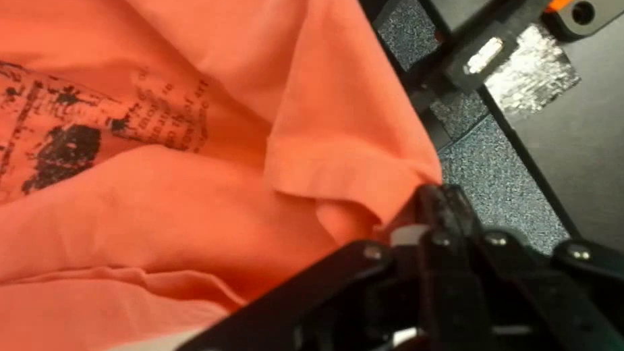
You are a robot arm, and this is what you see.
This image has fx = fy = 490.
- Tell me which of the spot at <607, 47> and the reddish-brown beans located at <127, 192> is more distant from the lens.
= Not in the image
- Where in the image can you see the T-shirt?
= <196, 32>
- From this vantage point, how far off is the spot at <510, 192>, in cm? Digits only.
= 105.9
